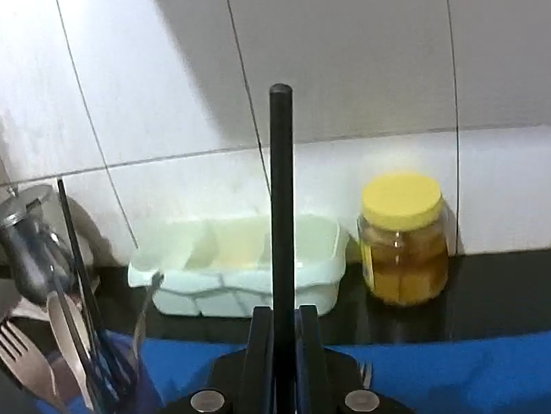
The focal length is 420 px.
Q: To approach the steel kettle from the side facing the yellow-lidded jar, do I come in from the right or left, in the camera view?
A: Right
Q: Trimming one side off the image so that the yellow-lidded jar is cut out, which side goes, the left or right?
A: Right
